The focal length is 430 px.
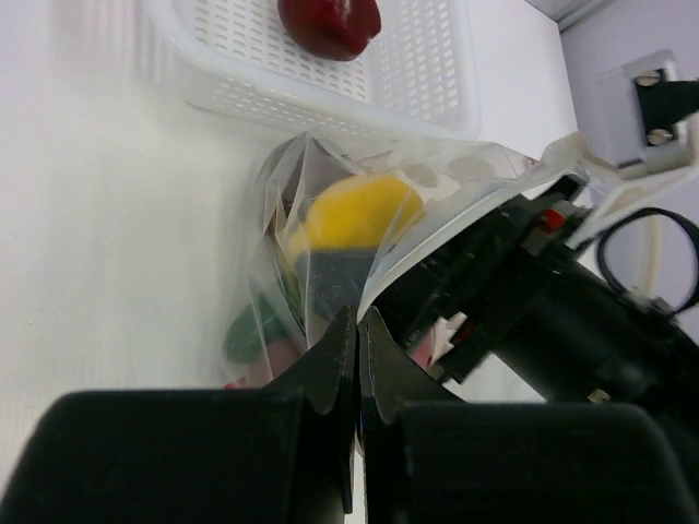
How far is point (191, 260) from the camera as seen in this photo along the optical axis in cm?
30.6

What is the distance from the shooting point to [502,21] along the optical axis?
63.5 centimetres

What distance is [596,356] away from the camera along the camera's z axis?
163 millimetres

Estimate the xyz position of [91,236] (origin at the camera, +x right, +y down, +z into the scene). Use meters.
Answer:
(-0.171, -0.017, 0.273)

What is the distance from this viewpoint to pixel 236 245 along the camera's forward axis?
32.7 cm

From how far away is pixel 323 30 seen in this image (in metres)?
0.351

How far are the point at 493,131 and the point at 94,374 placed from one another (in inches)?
20.12

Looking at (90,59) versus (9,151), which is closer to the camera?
(9,151)

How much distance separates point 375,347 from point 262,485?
0.241 feet

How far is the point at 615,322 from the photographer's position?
0.544 ft

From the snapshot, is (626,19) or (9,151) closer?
(9,151)

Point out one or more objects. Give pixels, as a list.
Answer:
- white mesh basket (437, 78)
- zip-top bag (286, 191)

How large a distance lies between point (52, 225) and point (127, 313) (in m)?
0.070

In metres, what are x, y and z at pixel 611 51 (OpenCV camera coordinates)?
(0.426, -0.351, 0.701)

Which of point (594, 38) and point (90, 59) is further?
point (594, 38)

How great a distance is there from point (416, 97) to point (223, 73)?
0.221 meters

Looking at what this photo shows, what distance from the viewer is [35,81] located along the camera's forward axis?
0.274m

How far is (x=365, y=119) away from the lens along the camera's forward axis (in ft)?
0.958
